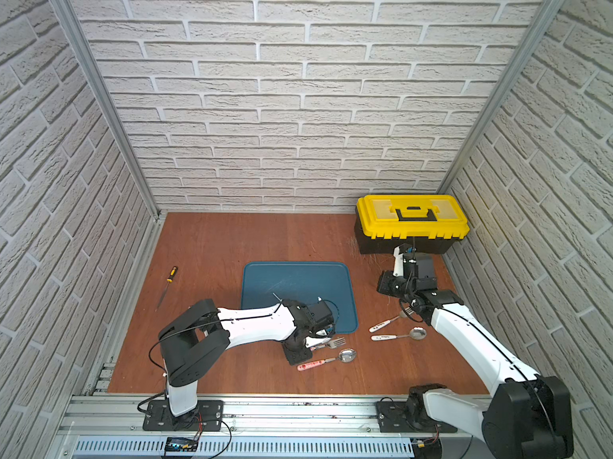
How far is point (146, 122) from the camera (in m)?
0.96
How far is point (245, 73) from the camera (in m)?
0.83
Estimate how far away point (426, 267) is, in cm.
65.1
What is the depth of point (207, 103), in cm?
90.8
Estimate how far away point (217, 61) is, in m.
0.81
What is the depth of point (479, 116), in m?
0.92
